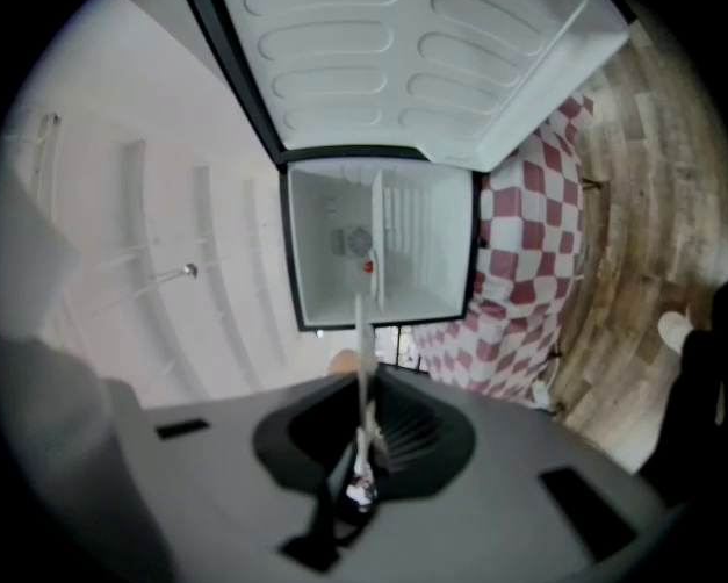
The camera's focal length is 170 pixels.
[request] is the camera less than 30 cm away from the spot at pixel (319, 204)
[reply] no
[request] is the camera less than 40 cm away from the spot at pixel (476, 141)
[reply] yes
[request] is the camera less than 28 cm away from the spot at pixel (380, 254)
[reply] no
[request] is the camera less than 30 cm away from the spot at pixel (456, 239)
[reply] no
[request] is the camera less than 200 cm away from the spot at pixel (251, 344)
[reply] no
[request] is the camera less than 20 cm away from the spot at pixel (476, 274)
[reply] no
